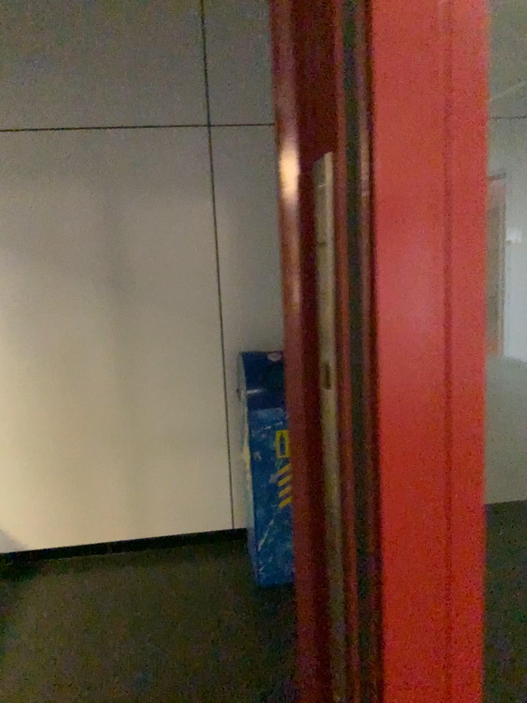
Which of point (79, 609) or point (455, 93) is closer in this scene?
point (455, 93)

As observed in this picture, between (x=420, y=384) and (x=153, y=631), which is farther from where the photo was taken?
(x=153, y=631)

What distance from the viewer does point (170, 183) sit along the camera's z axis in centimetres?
286

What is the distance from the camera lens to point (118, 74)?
2.76 m

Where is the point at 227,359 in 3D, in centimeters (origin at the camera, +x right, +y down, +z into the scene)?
(-18, 8, 303)

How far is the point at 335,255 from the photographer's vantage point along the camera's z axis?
30 centimetres

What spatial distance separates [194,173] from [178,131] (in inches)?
8.1

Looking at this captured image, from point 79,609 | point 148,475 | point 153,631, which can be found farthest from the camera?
point 148,475

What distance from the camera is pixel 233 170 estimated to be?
9.50ft

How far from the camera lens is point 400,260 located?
0.93 feet

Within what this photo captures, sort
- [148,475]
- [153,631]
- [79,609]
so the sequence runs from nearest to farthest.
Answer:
[153,631] → [79,609] → [148,475]

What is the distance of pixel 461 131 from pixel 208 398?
9.23 feet

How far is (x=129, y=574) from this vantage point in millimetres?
2863

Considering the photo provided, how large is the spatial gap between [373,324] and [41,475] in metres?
3.03

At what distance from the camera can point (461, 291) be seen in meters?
0.28

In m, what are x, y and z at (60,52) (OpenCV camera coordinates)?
(-0.94, -1.35, 2.72)

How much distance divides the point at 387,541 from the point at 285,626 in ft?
7.59

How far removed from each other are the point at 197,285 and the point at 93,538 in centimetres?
144

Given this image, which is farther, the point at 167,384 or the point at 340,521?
the point at 167,384

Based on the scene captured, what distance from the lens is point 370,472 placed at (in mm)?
296

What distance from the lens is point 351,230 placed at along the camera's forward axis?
0.96ft

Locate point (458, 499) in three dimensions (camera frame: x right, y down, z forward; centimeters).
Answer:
(10, 8, 30)

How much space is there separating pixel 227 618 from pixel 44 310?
5.46ft
